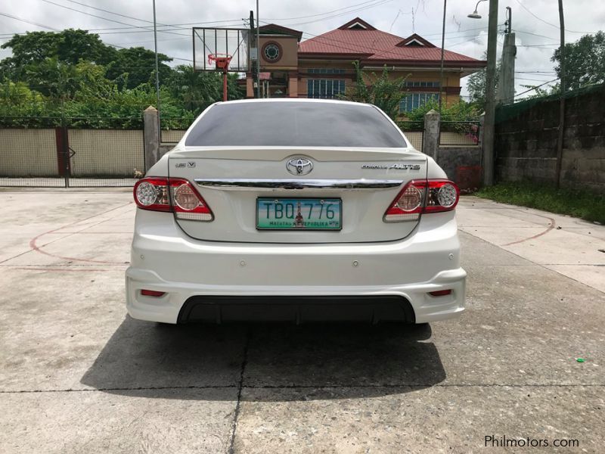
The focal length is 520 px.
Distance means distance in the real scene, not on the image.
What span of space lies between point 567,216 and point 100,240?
823 centimetres

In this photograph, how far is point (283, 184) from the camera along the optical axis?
2537 mm

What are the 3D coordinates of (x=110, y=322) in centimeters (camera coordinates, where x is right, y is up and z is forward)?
(-135, -67, 364)

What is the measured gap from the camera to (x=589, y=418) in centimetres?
235

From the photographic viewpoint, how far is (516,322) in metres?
3.68

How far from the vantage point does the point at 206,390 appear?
2.58m

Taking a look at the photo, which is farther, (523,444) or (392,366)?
(392,366)

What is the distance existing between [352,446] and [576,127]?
1085cm

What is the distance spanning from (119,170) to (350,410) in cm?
2181

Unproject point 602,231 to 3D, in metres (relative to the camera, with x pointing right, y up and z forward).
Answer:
(4.61, -0.06, 7.95)

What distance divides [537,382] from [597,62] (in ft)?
171

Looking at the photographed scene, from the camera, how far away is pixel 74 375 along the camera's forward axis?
2773 millimetres

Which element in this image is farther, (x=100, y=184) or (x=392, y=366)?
(x=100, y=184)

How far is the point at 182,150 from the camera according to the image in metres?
2.71

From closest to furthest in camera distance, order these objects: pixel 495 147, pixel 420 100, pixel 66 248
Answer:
pixel 66 248 < pixel 495 147 < pixel 420 100

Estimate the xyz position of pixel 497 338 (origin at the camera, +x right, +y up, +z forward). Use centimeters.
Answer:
(127, -73, 337)

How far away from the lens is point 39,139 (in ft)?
72.4

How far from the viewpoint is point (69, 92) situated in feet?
131

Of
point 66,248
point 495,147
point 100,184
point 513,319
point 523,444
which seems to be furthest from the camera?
point 100,184

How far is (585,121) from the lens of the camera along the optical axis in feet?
34.8

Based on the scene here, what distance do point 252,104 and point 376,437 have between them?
2273 millimetres

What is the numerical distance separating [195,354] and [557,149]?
10907 mm

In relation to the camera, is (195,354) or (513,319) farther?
(513,319)
